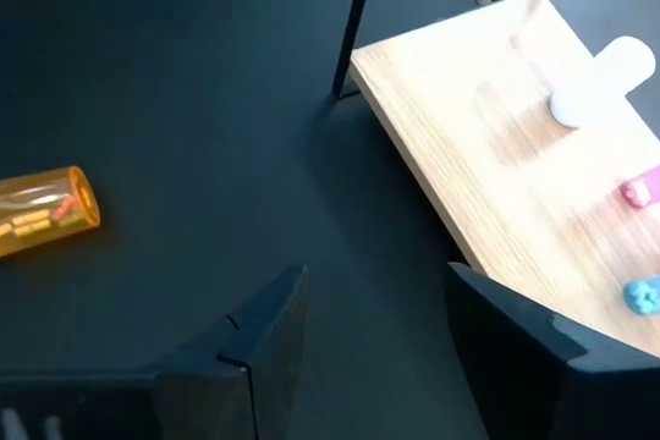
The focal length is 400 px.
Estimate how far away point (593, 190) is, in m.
0.29
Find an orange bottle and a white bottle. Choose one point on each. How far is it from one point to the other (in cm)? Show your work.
Orange bottle: at (22, 212), depth ≈ 22.5 cm
White bottle: at (622, 66), depth ≈ 24.9 cm
Offset in the image plane ≈ 37.1 cm
Depth offset = 24.9 - 22.5 = 2.4 cm
Total distance = √(offset in the image plane² + depth offset²) = √(37.1² + 2.4²) = 37.2 cm
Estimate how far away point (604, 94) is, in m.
0.27
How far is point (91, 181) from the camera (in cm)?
26.7
